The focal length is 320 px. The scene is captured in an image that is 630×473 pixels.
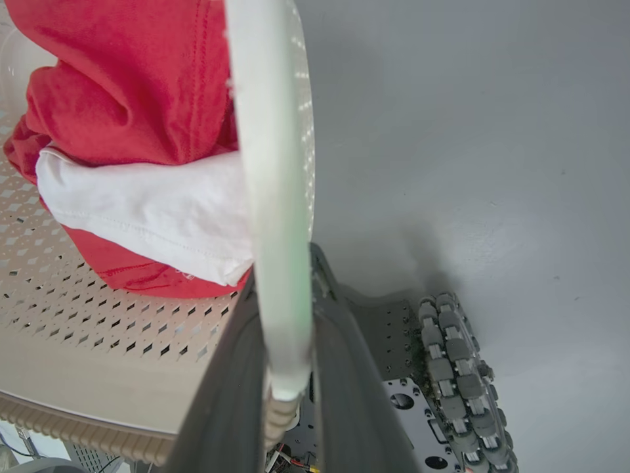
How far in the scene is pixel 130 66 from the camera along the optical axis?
0.186 m

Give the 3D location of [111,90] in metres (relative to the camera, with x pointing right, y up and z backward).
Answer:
(-0.122, 0.088, -0.181)

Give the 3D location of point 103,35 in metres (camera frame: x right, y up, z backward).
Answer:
(-0.130, 0.124, -0.182)

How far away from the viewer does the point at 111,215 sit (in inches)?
8.00

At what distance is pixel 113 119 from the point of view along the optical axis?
0.188 m

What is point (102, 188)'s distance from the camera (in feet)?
0.655

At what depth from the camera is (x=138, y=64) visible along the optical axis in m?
0.187

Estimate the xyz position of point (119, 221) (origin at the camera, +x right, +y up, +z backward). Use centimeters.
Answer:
(-13.1, 1.1, -20.4)

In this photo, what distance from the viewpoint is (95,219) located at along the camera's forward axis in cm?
20.3

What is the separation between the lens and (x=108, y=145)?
0.195 metres

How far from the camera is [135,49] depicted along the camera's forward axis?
186 millimetres

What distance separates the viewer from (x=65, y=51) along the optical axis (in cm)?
17.5
